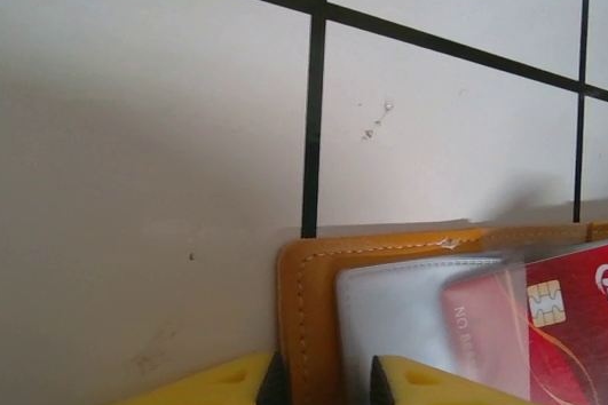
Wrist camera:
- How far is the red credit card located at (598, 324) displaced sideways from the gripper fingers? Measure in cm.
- 7.0 centimetres to the right
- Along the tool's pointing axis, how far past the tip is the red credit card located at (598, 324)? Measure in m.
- approx. 0.023 metres
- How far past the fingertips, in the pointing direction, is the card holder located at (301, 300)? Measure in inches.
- approx. 0.2 inches
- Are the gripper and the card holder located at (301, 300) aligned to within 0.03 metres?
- yes
